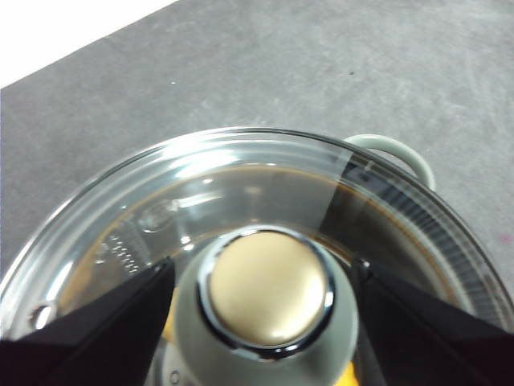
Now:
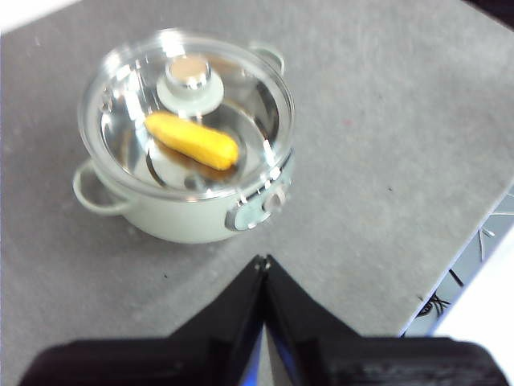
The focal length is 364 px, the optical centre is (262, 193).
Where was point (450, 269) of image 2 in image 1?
out of view
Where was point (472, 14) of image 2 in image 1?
out of view
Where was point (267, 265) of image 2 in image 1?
on the gripper
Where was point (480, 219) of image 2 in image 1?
out of view
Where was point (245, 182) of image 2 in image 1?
out of view
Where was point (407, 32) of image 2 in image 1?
out of view
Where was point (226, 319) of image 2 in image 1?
on the gripper
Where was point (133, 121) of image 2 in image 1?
hidden
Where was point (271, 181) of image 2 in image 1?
out of view
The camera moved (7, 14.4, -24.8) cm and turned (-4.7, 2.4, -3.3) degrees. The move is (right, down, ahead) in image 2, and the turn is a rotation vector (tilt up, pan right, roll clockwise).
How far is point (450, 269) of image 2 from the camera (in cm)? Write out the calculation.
Match in image 1: out of view, so can't triangulate
Depth by eye ≈ 50.4 cm
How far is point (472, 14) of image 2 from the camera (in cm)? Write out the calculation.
Match in image 1: out of view, so can't triangulate
Depth by eye ≈ 77.2 cm
